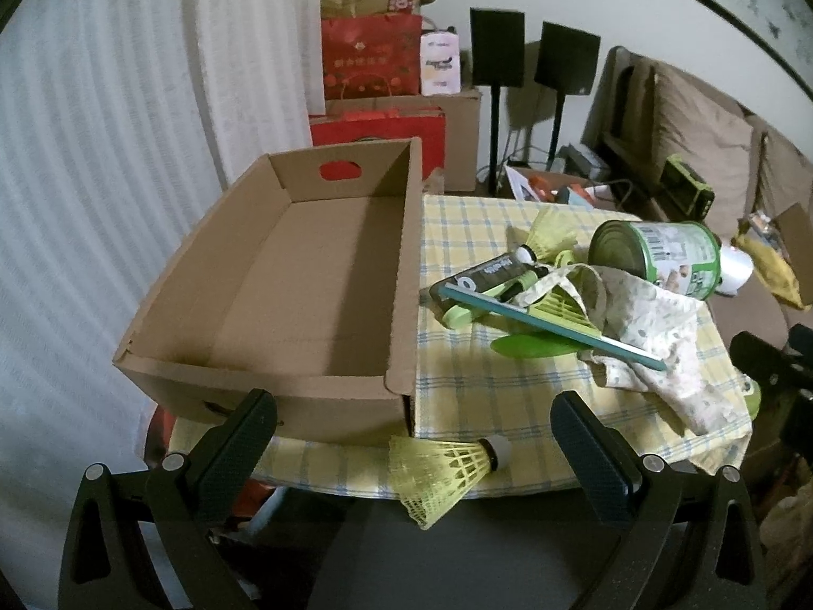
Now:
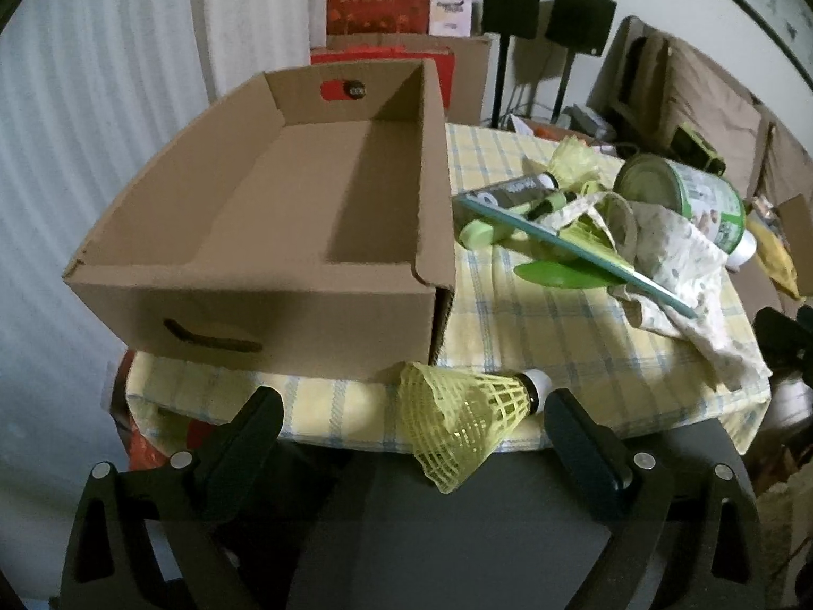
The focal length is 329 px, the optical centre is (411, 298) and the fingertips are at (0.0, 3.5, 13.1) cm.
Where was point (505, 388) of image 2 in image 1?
[468, 452]
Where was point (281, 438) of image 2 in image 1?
[299, 487]
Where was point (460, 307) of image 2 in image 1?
[440, 384]
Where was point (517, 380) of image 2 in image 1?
[479, 445]
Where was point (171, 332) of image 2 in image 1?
[210, 410]
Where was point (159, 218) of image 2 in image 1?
[186, 306]
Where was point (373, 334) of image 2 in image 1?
[362, 420]
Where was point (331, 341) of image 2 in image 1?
[333, 423]
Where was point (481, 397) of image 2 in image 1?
[445, 461]
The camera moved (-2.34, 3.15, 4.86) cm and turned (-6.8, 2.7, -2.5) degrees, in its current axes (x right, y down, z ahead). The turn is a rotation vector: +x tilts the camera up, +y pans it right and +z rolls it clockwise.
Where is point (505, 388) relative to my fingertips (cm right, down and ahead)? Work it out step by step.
Same point in image 1: (468, 452)
Lens distortion: small
With the camera's turn undone = (468, 452) rotated by (6.8, -2.7, 2.5) degrees = (444, 408)
Shift in x = 444 - 505 = -61 px
Pixels from centre = 444 - 411 = 33 px
Depth = (focal length * move right - pixels from centre * move ahead) / shift = (329 * (-2.34) - 33 * 4.86) / (-61) = (-769.86 - 160.38) / (-61) = -930.24 / (-61) = 15.2 cm
Right of the camera ~ 4.6 cm
Down from the camera ~ 4.4 cm
From the fingertips = (right, down, depth) - fingertips = (4.6, 4.4, 15.2) - (0.0, 3.5, 13.1) = (4.6, 0.9, 2.1) cm
Between the fingers? no
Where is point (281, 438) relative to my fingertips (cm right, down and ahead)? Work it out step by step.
Same point in image 1: (299, 487)
Lens distortion: too large to triangulate
Depth by eye ~ 16.3 cm
Right of the camera ~ -7.3 cm
Down from the camera ~ 7.9 cm
From the fingertips = (right, down, depth) - fingertips = (-7.3, 7.9, 16.3) - (0.0, 3.5, 13.1) = (-7.3, 4.4, 3.2) cm
Between the fingers? no
